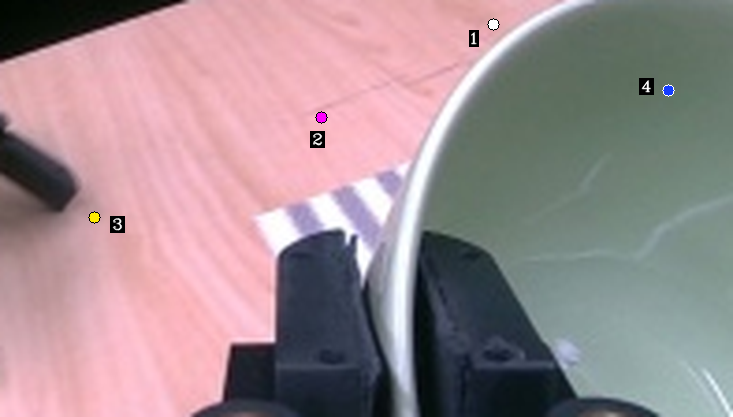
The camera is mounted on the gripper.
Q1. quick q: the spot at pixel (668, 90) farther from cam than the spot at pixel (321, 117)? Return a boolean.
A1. false

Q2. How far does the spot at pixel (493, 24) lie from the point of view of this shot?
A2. roughly 47.3 cm

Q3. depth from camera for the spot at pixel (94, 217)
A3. roughly 37.5 cm

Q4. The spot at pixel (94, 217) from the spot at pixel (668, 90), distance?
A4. roughly 30.1 cm

